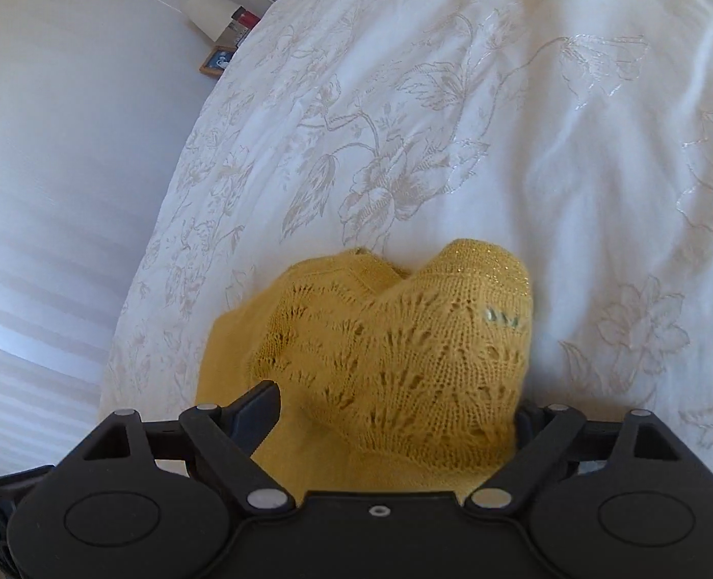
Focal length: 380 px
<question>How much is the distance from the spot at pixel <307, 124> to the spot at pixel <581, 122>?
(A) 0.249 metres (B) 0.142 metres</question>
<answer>A</answer>
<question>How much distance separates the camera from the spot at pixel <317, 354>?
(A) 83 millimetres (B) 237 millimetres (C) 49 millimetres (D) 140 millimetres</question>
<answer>D</answer>
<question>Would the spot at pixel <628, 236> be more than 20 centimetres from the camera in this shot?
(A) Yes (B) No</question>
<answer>B</answer>
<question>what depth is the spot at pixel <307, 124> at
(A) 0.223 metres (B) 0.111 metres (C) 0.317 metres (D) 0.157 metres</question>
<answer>C</answer>
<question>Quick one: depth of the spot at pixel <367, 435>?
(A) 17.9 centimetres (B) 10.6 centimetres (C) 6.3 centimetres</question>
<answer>B</answer>
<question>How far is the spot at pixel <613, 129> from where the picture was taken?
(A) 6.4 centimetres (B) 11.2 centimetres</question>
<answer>B</answer>
